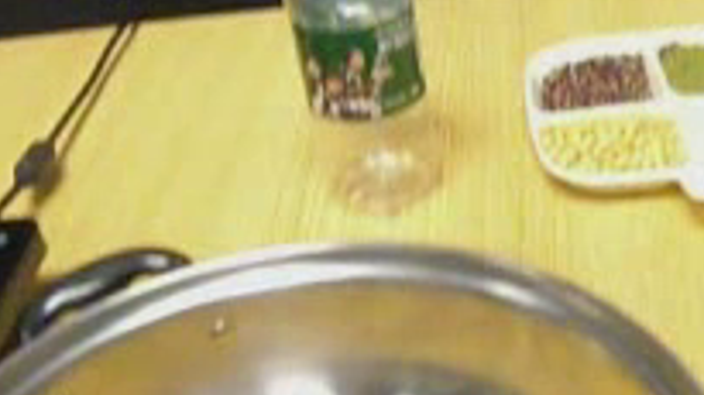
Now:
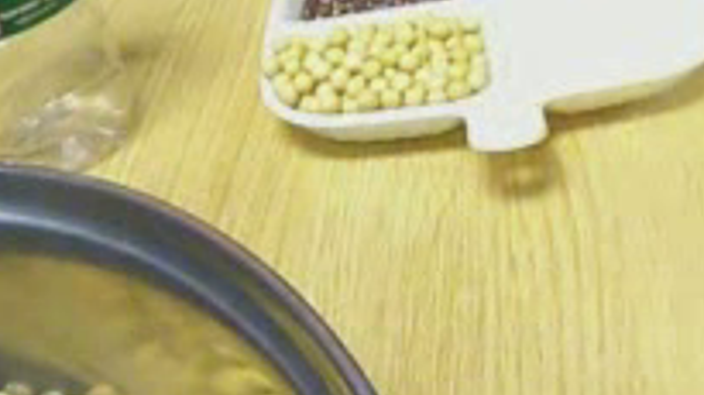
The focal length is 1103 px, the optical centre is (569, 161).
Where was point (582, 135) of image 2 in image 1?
out of view
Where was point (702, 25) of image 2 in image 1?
out of view
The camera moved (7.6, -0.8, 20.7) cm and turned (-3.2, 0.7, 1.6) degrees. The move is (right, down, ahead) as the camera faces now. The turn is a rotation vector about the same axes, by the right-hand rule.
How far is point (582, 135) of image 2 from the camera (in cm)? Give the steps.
In image 1: out of view, so can't triangulate
Depth ≈ 32.6 cm
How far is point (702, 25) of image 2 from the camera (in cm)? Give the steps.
In image 1: out of view, so can't triangulate
Depth ≈ 34.4 cm
